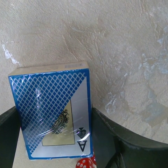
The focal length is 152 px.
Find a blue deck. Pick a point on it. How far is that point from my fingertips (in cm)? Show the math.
Where the fingertips would meet: pixel (56, 109), depth ≈ 14.8 cm
Blue deck: pixel (48, 101), depth ≈ 12.4 cm
Forward = object depth - fingertip depth = 12.4 - 14.8 = -2.4 cm
Right of the fingertips ≈ -0.5 cm
Down from the fingertips ≈ -1.1 cm
Straight-line distance = √(forward² + right² + down²) = √((-2.4)² + (-0.5)² + (-1.1)²) = 2.7 cm
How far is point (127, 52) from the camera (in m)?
0.13
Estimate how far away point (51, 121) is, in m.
0.13
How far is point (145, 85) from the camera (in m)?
0.14
